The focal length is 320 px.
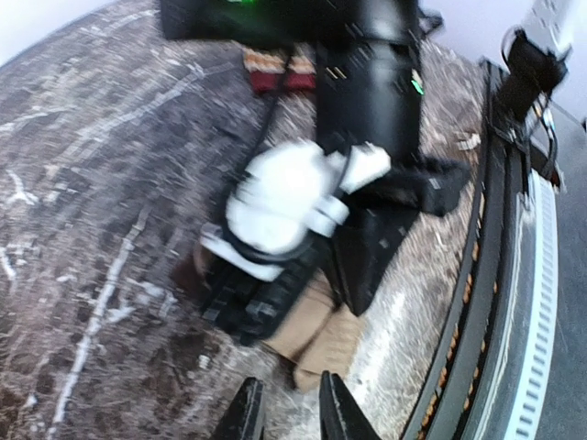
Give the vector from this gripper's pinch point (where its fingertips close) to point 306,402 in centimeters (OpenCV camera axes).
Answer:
(1.1, 6.0, 8.2)

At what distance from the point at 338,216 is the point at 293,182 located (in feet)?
0.076

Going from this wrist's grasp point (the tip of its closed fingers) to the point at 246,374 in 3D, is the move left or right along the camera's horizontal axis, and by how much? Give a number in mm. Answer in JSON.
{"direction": "left", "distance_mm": 26}

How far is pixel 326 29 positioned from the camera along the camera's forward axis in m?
0.115

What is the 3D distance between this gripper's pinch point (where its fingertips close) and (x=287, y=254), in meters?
0.043

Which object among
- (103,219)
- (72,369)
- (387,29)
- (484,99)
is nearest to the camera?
(387,29)

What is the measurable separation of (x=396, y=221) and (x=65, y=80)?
1.375 feet

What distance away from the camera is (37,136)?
0.845 feet

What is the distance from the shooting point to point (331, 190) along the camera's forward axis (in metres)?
0.107

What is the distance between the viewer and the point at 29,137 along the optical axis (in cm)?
25.6

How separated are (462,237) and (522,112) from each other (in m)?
0.279

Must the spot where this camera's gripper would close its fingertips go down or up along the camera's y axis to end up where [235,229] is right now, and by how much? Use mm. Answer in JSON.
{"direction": "up", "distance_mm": 49}

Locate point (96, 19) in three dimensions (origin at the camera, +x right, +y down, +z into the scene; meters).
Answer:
(-0.339, -0.362, 0.414)

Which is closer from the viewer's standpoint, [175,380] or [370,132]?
[370,132]

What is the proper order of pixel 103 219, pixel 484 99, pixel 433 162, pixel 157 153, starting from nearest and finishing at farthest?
pixel 433 162
pixel 103 219
pixel 157 153
pixel 484 99

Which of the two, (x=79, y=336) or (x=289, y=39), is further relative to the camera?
(x=79, y=336)

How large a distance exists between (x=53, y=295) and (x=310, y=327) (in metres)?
0.185

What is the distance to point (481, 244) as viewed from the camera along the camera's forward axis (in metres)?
0.254

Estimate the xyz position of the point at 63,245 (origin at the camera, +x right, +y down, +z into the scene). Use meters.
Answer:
(-0.173, 0.019, 0.204)

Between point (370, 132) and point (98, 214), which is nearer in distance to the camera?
point (370, 132)

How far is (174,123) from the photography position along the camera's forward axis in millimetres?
283

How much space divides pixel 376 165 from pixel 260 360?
0.448ft

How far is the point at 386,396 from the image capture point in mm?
179

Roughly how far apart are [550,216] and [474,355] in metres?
0.219

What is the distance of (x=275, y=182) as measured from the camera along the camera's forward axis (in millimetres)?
118

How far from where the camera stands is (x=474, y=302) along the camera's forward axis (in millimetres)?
220

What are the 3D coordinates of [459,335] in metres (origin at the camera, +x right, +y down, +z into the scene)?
(0.134, 0.088, 0.206)
